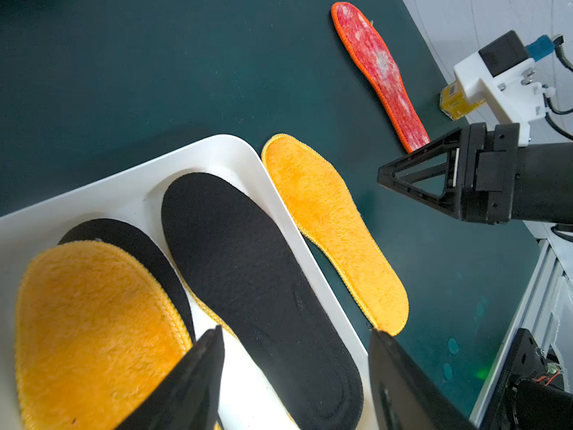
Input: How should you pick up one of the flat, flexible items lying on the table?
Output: Pinch it gently by an edge and lift slowly, since it can bend as it comes up.
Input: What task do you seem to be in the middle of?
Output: I seem to be sorting or moving shoe insoles between the table and a white tray.
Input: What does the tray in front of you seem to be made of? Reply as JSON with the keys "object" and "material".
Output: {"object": "tray", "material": "plastic"}
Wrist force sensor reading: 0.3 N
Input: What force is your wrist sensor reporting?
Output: My wrist force sensor is reporting 0.3 N.
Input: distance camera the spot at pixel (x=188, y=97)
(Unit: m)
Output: 0.218
